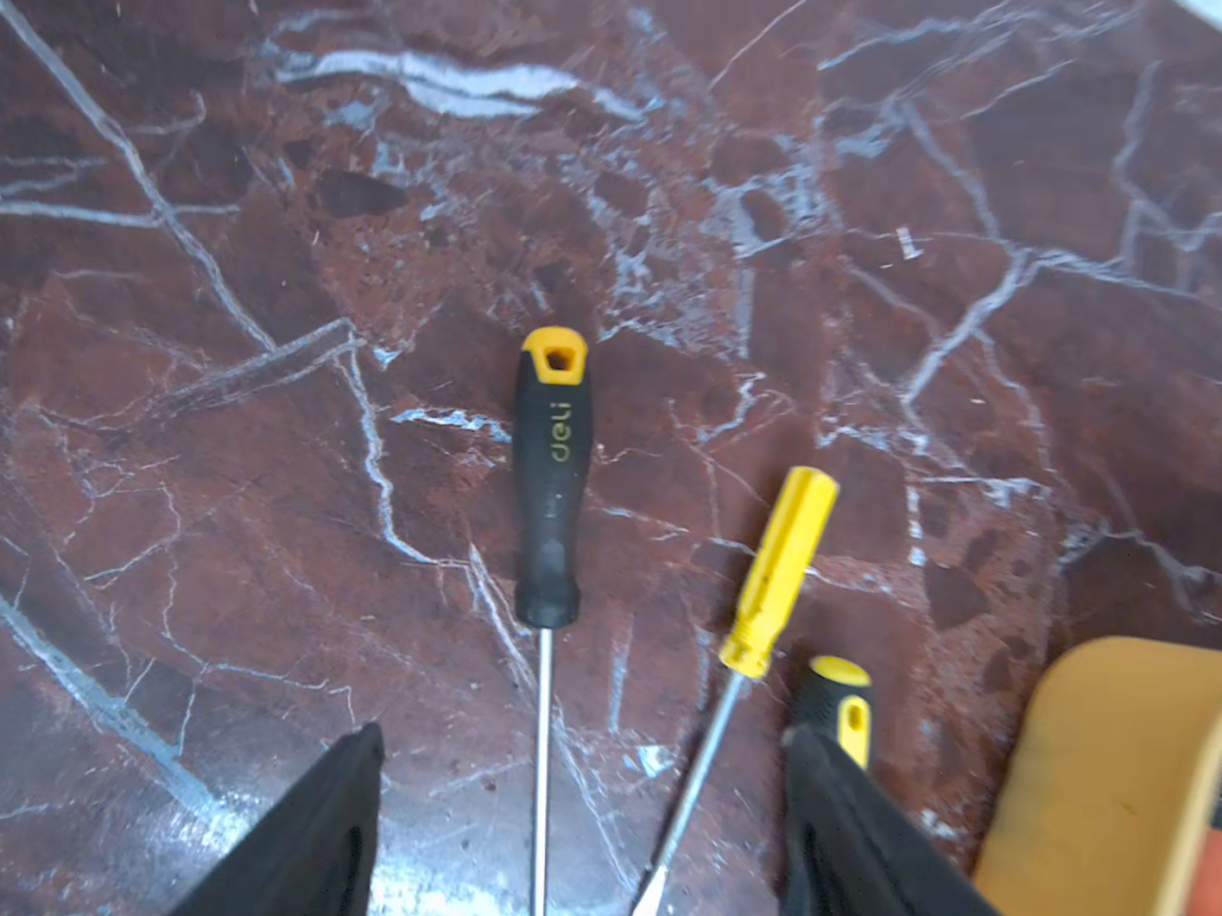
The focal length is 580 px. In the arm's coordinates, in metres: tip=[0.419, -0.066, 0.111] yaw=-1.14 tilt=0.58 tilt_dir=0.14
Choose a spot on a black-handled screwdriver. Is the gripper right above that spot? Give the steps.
Black-handled screwdriver: at (551, 502)
Where the gripper would land: (528, 630)
Offset right in the picture ≈ 0.005 m
Offset up in the picture ≈ 0.038 m
Picture right, in the arm's axes = (cos(yaw), sin(yaw)) = (cos(-1.14), sin(-1.14)) = (0.418, -0.909)
Picture up, in the arm's axes = (-sin(yaw), cos(yaw)) = (0.909, 0.418)
Move = offset right × picture right + offset up × picture up = 0.005 × (0.418, -0.909) + 0.038 × (0.909, 0.418) = (0.037, 0.011) m
New position = tip + move = (0.419, -0.066) + (0.037, 0.011) = (0.456, -0.055) m
Distance to move = √(0.037² + 0.011²) = 0.039 m
Lined up (within 0.02 m)? 0.039 ≥ 0.02, so no
